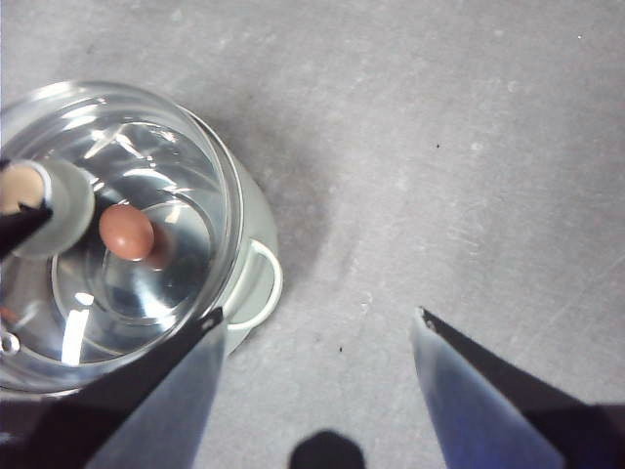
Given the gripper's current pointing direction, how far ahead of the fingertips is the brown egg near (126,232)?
Something like 24.4 cm.
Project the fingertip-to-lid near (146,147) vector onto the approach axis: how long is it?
I'd say 26.9 cm.
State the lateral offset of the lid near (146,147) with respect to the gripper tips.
15.0 cm to the left or so.
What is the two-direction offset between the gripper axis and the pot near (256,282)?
The alignment correction needed for the pot near (256,282) in the gripper frame is 5.0 cm to the left and 8.9 cm down.
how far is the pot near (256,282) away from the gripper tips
Distance is 21.7 cm.
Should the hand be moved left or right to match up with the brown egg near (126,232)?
Pretty sure it's left.
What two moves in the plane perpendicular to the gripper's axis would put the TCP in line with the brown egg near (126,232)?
You'd move 16.8 cm to the left and 6.6 cm down.
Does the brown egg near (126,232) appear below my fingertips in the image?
No.
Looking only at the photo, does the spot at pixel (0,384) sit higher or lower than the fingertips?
In the photo, the spot at pixel (0,384) appears lower than the fingertips.
